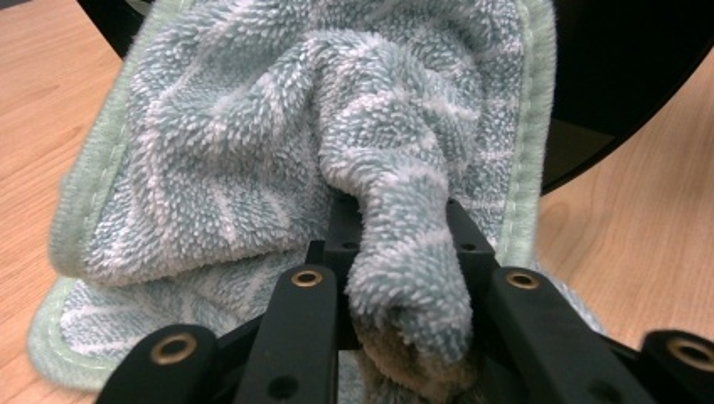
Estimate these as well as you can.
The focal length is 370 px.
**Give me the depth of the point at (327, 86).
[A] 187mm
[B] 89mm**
B

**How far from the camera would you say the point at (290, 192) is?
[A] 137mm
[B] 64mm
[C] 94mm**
C

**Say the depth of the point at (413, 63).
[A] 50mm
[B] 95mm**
B

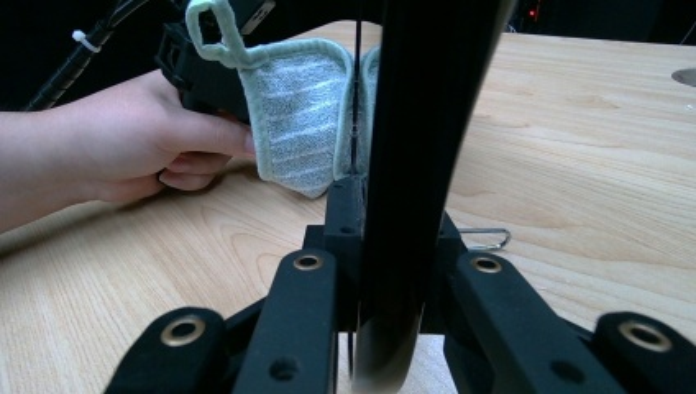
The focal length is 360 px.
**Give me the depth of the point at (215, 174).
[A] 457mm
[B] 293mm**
B

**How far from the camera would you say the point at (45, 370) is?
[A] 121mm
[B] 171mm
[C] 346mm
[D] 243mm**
B

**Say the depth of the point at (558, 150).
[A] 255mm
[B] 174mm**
A

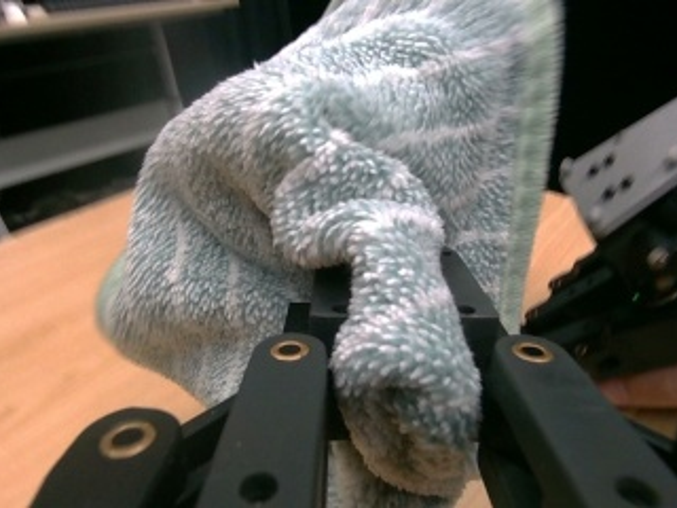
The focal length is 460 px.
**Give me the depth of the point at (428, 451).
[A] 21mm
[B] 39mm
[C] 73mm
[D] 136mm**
C

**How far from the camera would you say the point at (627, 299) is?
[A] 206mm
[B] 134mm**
A

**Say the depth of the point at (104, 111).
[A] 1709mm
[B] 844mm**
A

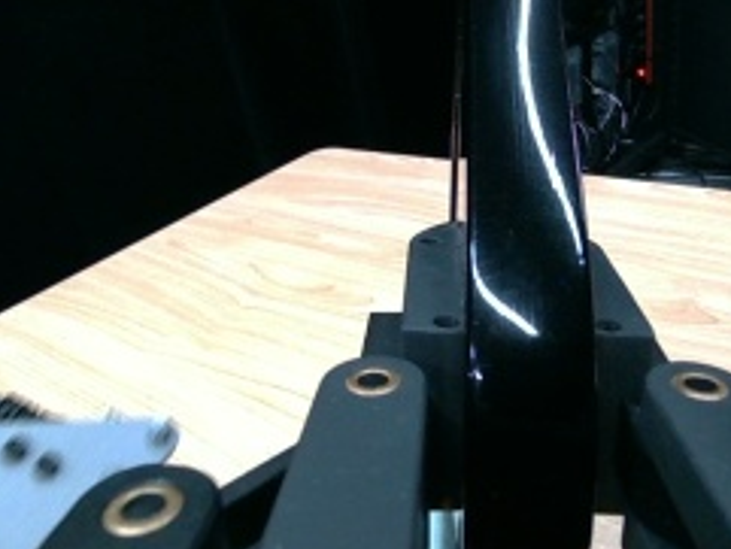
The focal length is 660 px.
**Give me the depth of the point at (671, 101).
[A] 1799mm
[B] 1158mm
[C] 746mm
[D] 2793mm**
A

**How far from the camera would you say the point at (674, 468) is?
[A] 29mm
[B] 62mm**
B

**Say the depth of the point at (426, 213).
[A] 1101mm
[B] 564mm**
B

